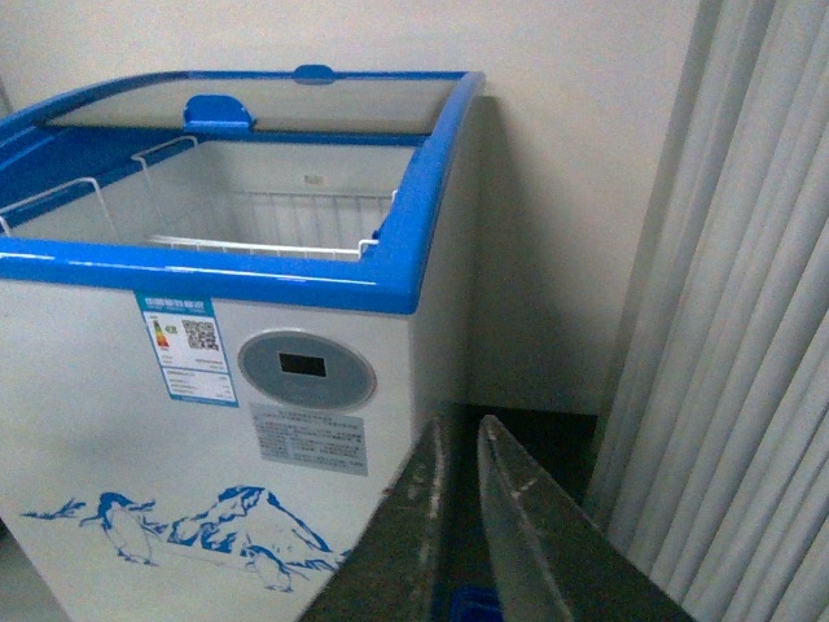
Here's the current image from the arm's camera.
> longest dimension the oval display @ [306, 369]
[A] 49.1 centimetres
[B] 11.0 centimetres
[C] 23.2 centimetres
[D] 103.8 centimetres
[B]
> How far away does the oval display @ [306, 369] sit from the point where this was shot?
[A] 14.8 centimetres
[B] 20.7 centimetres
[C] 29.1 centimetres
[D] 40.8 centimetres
[D]
